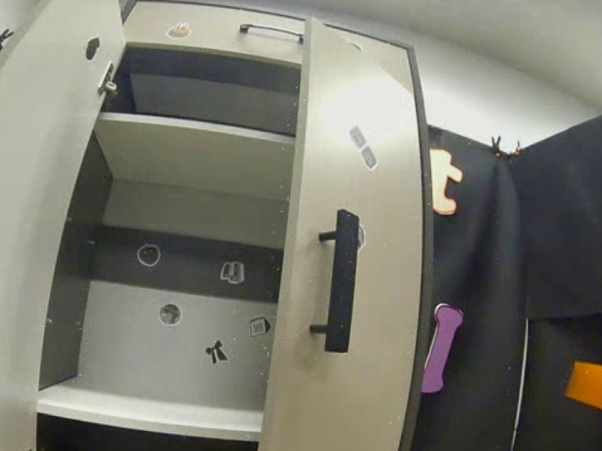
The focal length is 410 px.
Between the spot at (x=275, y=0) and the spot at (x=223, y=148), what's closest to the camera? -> the spot at (x=223, y=148)
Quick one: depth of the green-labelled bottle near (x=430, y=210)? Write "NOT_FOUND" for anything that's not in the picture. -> NOT_FOUND
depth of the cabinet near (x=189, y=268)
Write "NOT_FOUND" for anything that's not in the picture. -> approx. 0.683 metres
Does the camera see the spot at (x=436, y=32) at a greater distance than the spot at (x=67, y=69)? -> yep
